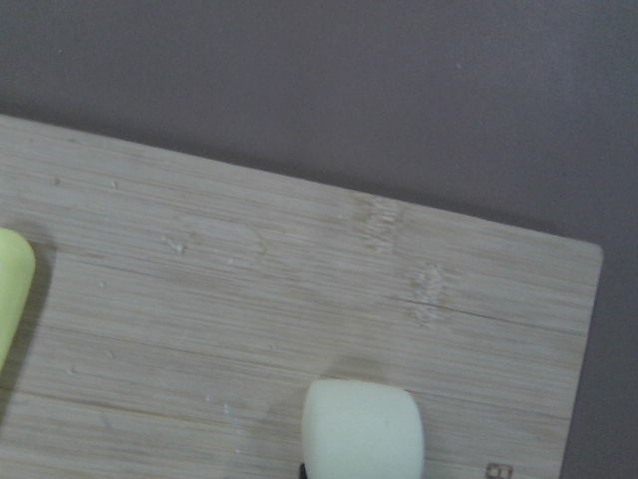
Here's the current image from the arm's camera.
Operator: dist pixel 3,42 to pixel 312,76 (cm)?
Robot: Roughly 11.0 cm.
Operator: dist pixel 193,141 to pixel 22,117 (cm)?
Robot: Roughly 6.0 cm.
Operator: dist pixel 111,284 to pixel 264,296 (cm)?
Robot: Roughly 4.9 cm.
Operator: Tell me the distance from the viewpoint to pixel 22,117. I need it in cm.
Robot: Estimated at 16.3 cm.
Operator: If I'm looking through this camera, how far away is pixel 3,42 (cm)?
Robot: I'd say 16.3 cm.
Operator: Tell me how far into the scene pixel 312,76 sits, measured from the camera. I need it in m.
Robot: 0.174 m or so.
